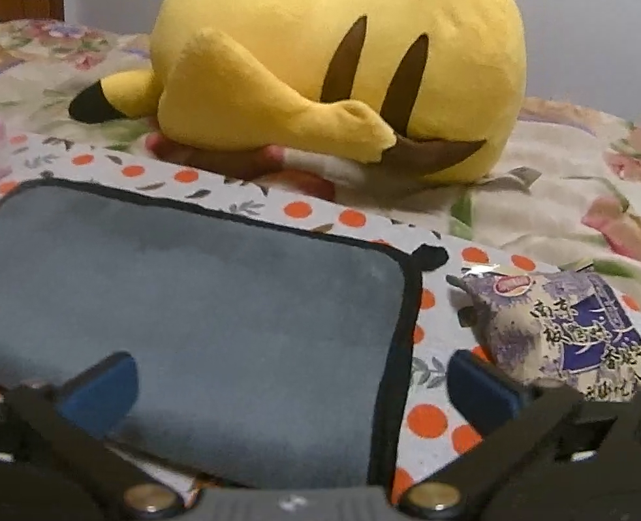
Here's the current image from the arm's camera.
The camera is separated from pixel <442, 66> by 371mm.
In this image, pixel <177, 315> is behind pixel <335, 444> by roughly 64mm.
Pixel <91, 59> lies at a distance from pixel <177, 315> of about 641mm.
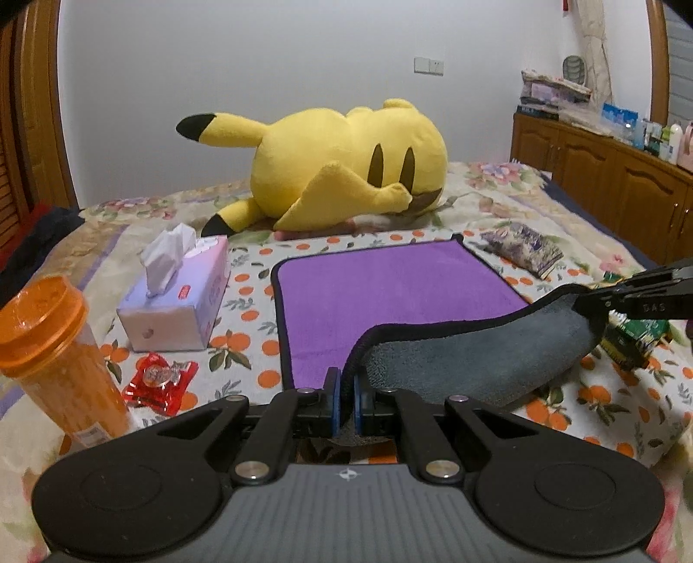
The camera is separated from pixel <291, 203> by 535mm.
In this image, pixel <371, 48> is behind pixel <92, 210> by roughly 595mm.
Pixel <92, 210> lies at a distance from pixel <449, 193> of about 952mm.
